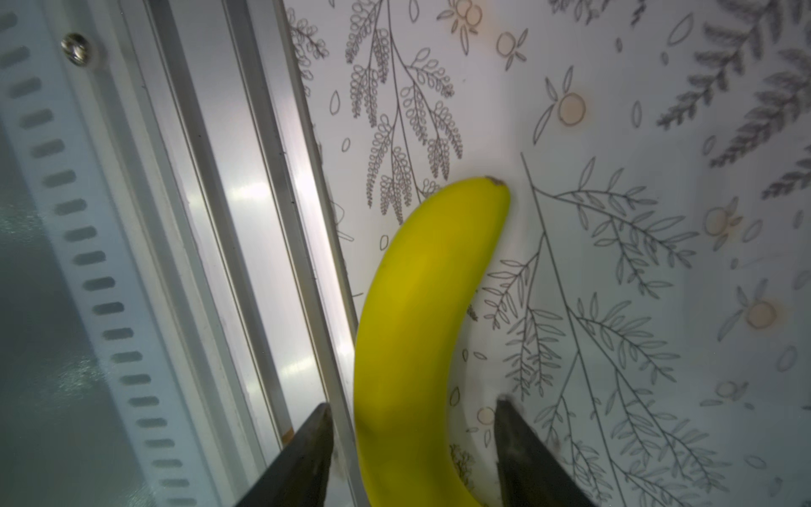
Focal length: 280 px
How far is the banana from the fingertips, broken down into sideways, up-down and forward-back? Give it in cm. right: 0.7 cm, up: 4.7 cm and forward: 1.5 cm
